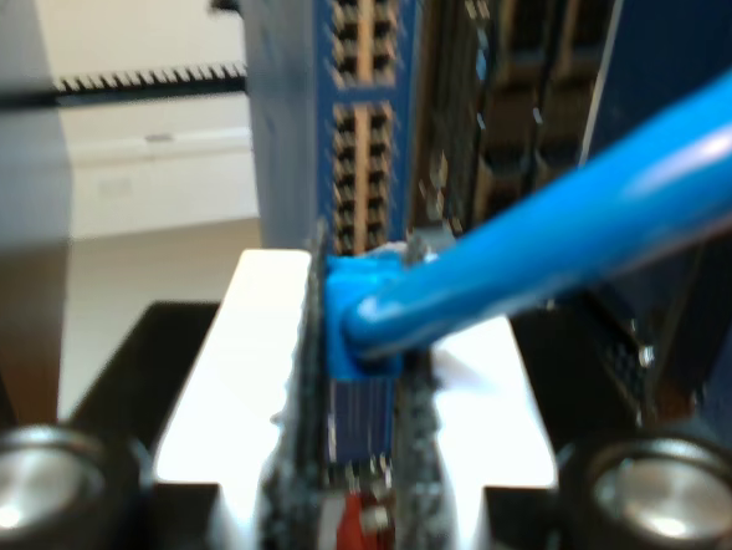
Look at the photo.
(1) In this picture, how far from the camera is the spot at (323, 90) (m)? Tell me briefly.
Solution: Maybe 0.319 m.
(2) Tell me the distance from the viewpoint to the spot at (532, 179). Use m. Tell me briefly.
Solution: It's about 0.363 m away.
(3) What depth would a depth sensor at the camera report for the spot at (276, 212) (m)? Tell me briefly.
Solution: Somewhere near 0.482 m.
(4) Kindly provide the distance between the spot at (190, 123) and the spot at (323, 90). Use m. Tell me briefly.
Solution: Approximately 2.767 m.
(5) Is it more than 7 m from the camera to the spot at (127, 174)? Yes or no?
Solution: no
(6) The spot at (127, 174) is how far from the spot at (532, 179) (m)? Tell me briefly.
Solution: Roughly 2.721 m.
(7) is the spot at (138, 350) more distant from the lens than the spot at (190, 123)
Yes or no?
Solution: no
